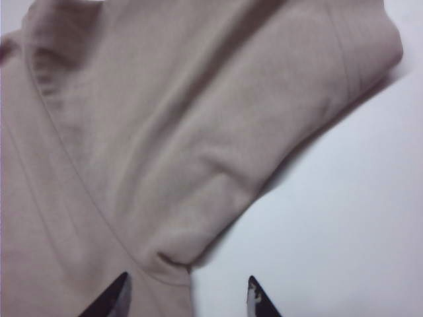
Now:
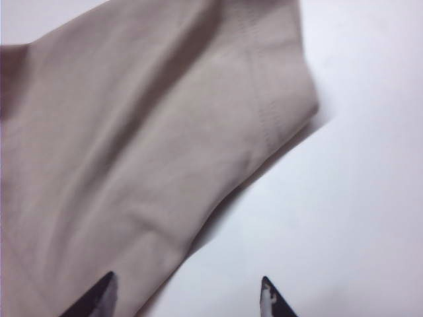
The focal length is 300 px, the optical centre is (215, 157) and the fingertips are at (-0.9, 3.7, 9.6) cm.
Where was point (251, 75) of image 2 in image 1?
[332, 26]
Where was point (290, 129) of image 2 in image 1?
[372, 76]
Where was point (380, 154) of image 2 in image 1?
out of view
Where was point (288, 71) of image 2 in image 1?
[371, 22]
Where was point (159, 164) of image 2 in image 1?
[235, 110]
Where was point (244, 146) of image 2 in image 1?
[323, 93]
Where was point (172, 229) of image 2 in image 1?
[245, 171]
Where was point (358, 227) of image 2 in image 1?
out of view
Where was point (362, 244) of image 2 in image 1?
out of view
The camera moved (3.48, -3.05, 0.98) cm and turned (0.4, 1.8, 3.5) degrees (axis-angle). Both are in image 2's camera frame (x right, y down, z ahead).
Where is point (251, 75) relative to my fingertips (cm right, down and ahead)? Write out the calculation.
Match in image 1: (332, 26)
Lens distortion: small
With the camera's turn undone = (332, 26) rotated by (-0.4, -1.8, -3.5) degrees = (313, 23)
Parallax in x = 313 - 251 = 62 px
Pixels from centre = 313 - 215 = 98 px
Depth = (focal length * move right - pixels from centre * move ahead) / parallax = (300 * 3.48 - 98 * 0.98) / 62 = (1044 - 96.04) / 62 = 947.96 / 62 = 15.3 cm
Right of the camera = (x - centre x) * depth / focal length = (251 - 215) * 15.3 / 300 = 1.8 cm
Down from the camera = (y - centre y) * depth / focal length = (75 - 157) * 15.3 / 300 = -4.2 cm
From the fingertips = (right, down, depth) - fingertips = (1.8, -4.2, 15.3) - (-0.9, 3.7, 9.6) = (2.7, -7.9, 5.7) cm
Between the fingers? no
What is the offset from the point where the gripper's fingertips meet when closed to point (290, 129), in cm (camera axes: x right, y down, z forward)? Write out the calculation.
Match in image 1: (372, 76)
Lens distortion: small
With the camera's turn undone = (372, 76) rotated by (-0.4, -1.8, -3.5) degrees = (355, 70)
Parallax in x = 355 - 290 = 65 px
Pixels from centre = 355 - 215 = 140 px
Depth = (focal length * move right - pixels from centre * move ahead) / parallax = (300 * 3.48 - 140 * 0.98) / 65 = (1044 - 137.2) / 65 = 906.8 / 65 = 14.0 cm
Right of the camera = (x - centre x) * depth / focal length = (290 - 215) * 14.0 / 300 = 3.5 cm
Down from the camera = (y - centre y) * depth / focal length = (129 - 157) * 14.0 / 300 = -1.3 cm
From the fingertips = (right, down, depth) - fingertips = (3.5, -1.3, 14.0) - (-0.9, 3.7, 9.6) = (4.4, -5.0, 4.4) cm
Between the fingers? no
